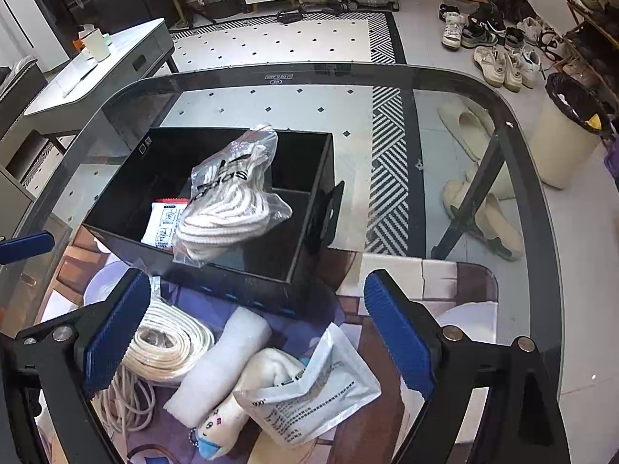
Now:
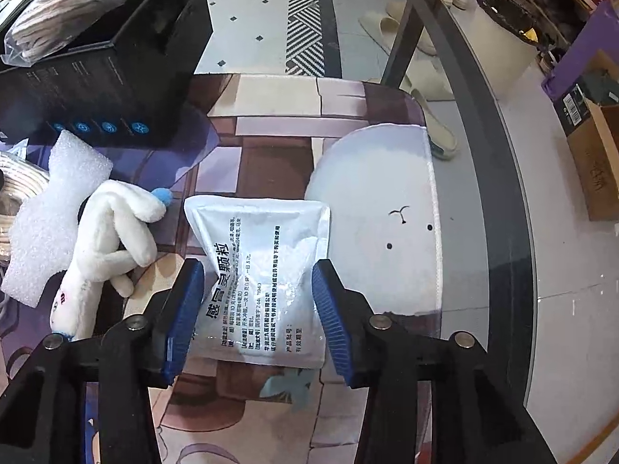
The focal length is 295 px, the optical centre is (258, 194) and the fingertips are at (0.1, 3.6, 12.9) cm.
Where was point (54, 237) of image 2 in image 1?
[223, 382]
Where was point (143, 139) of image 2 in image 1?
[286, 314]
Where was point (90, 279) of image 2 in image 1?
[245, 413]
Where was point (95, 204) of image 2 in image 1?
[263, 366]
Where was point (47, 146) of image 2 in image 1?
[182, 288]
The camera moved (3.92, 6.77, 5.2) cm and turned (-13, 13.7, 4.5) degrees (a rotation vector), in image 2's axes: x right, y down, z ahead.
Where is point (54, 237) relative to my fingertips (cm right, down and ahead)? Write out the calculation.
Match in image 1: (223, 382)
Lens distortion: too large to triangulate
Depth by eye ≈ 12.0 cm
Right of the camera ≈ -10.2 cm
Down from the camera ≈ 2.2 cm
From the fingertips = (right, down, depth) − fingertips = (-10.2, 2.2, 12.0) − (0.1, 3.6, 12.9) = (-10.3, -1.4, -0.9) cm
Is that point where the fingertips would close? no
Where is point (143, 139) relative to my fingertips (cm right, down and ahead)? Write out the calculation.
Match in image 1: (286, 314)
Lens distortion: too large to triangulate
Depth by eye ≈ 15.1 cm
Right of the camera ≈ -6.3 cm
Down from the camera ≈ -3.0 cm
From the fingertips = (right, down, depth) − fingertips = (-6.3, -3.0, 15.1) − (0.1, 3.6, 12.9) = (-6.4, -6.6, 2.2) cm
Is that point where the fingertips would close? no
